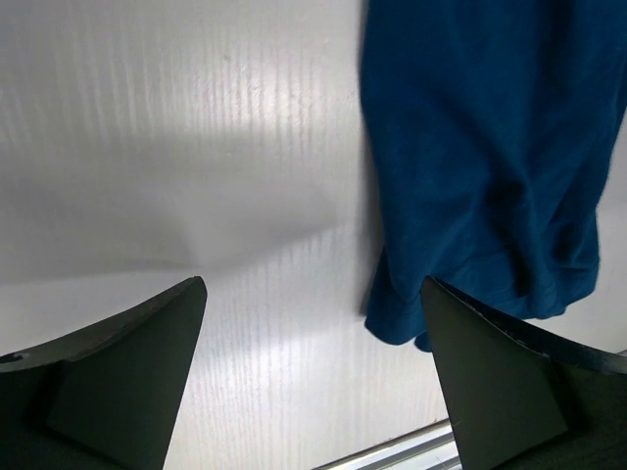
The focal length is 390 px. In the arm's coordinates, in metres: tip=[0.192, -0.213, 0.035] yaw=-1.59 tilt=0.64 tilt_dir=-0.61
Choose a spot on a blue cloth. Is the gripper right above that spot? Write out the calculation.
Blue cloth: pixel (493, 98)
Spot straight below the gripper: (290, 261)
Gap right in the picture ≈ 0.094 m
Gap up in the picture ≈ 0.069 m
Picture right, in the arm's axes = (cos(yaw), sin(yaw)) = (cos(-1.59), sin(-1.59)) = (-0.019, -1.000)
Picture up, in the arm's axes = (-sin(yaw), cos(yaw)) = (1.000, -0.019)
Move = gap right × picture right + gap up × picture up = 0.094 × (-0.019, -1.000) + 0.069 × (1.000, -0.019) = (0.067, -0.095) m
Target = tip + move = (0.192, -0.213) + (0.067, -0.095) = (0.259, -0.308) m
Length of the move = √(0.067² + (-0.095)²) = 0.116 m
Lined up (within 0.02 m)? 0.116 ≥ 0.02, so no
